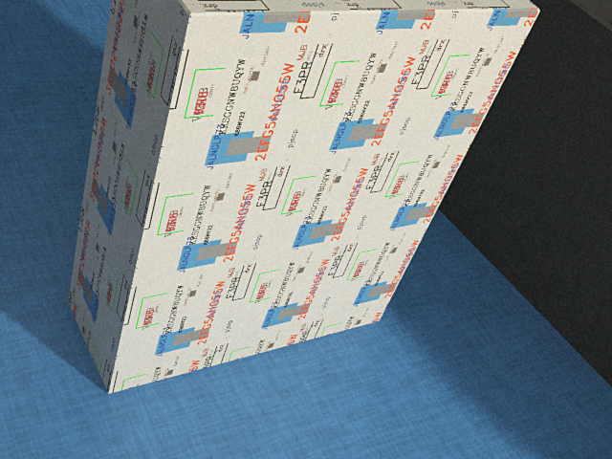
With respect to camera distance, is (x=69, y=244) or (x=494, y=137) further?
(x=494, y=137)

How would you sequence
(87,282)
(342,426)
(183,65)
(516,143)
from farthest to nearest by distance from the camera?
(516,143) → (342,426) → (87,282) → (183,65)

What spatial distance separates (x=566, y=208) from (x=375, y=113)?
0.199 metres

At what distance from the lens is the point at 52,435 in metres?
0.367

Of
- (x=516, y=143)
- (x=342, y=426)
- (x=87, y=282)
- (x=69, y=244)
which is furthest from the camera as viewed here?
(x=516, y=143)

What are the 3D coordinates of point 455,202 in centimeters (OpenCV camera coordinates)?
(10.1, -1.8, 56.1)

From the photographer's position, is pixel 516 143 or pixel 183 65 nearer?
pixel 183 65

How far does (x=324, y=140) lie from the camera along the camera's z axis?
33.8cm

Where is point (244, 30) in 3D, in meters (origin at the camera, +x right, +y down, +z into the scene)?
(-0.021, -0.067, 0.276)

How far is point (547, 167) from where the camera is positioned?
49.6 cm

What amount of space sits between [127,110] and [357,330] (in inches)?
8.16

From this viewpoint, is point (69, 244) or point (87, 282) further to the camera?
point (69, 244)

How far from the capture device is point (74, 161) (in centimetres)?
50.4

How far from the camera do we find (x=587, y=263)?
0.488 metres

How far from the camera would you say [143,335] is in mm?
371

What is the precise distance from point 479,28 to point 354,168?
78mm

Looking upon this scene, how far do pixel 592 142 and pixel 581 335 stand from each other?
11.8 centimetres

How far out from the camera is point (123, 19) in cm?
30.6

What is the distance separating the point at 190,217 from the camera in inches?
13.00

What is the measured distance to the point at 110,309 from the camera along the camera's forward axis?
14.53 inches

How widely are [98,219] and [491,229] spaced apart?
0.277 m

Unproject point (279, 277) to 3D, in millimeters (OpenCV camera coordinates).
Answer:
(-12, 23, 393)

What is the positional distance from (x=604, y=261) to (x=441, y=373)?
11.6cm
